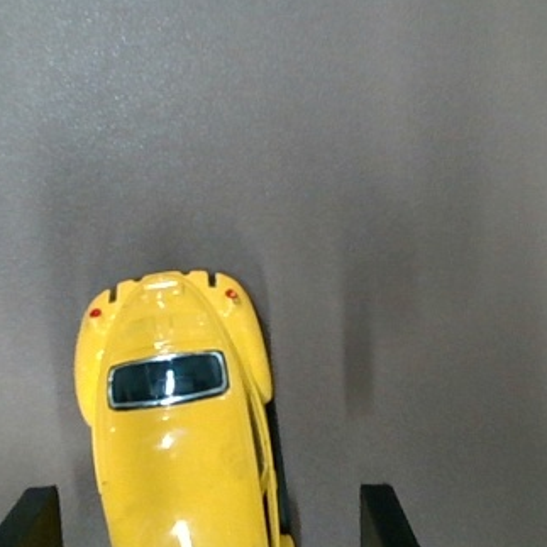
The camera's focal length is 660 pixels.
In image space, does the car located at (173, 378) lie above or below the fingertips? above
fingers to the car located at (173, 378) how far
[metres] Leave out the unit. 0.038
